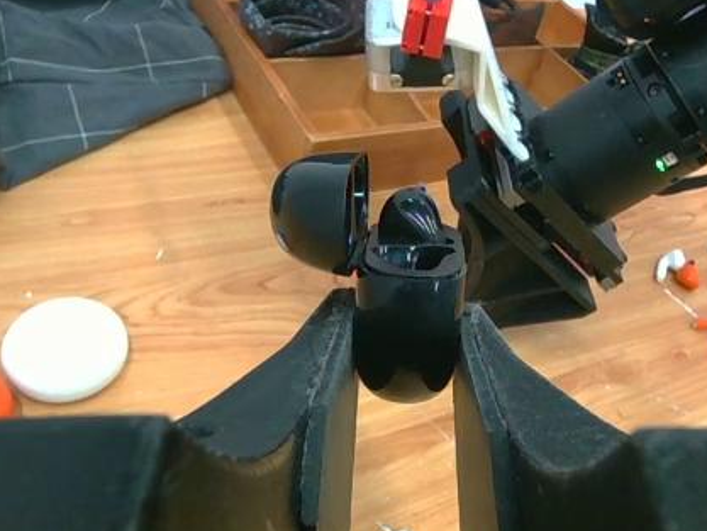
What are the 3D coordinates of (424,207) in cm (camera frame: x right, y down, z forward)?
(1.5, -1.2, 13.6)

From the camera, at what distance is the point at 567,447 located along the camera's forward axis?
0.07 metres

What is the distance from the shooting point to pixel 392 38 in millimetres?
231

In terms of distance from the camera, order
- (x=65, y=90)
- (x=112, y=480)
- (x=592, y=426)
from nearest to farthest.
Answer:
1. (x=112, y=480)
2. (x=592, y=426)
3. (x=65, y=90)

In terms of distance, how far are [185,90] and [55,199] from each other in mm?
120

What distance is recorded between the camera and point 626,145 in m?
0.25

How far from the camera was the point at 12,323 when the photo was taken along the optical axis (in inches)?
12.49

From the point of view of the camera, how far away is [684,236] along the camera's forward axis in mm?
469

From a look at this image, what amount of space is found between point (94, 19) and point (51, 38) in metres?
0.04

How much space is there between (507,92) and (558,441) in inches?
8.55

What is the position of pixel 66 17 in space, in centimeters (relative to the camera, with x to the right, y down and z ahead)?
(-18.2, -15.8, 42.8)

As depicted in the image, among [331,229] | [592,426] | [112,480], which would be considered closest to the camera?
[112,480]

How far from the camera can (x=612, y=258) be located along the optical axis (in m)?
0.28

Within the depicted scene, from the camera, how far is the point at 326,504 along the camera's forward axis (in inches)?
3.62

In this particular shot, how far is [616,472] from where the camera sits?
36 millimetres

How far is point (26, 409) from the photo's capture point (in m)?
0.29

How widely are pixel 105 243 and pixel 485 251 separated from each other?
20.3 cm

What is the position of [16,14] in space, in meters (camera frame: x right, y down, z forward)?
(-0.202, -0.151, 0.404)

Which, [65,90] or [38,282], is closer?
[38,282]

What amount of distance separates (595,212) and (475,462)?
0.21m

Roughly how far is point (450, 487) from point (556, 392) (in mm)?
222

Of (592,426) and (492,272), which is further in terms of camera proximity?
(492,272)

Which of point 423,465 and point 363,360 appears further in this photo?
point 423,465
